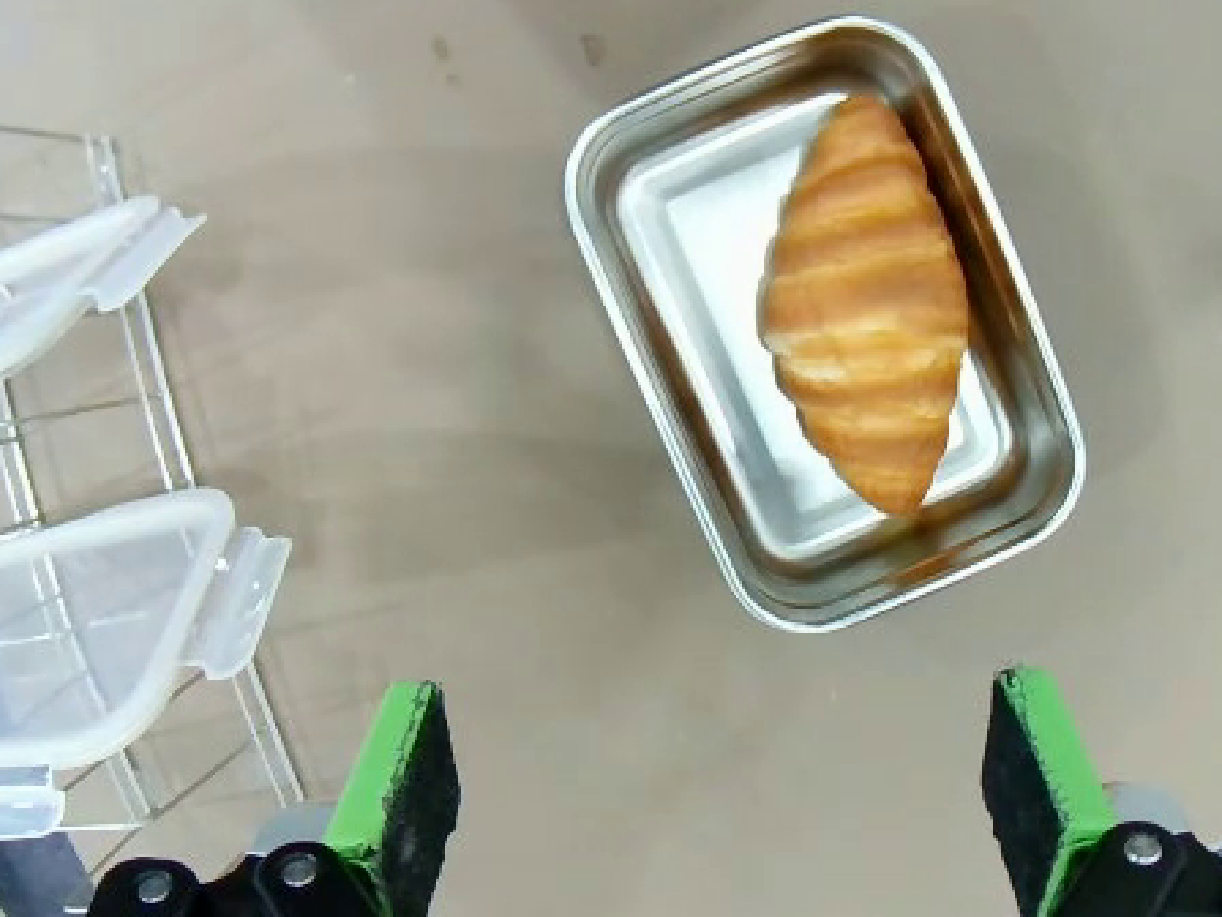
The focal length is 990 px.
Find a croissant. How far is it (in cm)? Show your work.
Location: (866, 290)
Edge pixels: (834, 468), (902, 126)
Size in pixels = √((902 - 834)² + (468 - 126)²) = 349 px
Physical size ≈ 12.2 cm
Depth = focal length × physical size / size in pixels = 990 × 12.2 / 349 = 34.6 cm
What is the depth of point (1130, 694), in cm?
37.9
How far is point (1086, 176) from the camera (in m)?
0.352
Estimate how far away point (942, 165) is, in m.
0.318
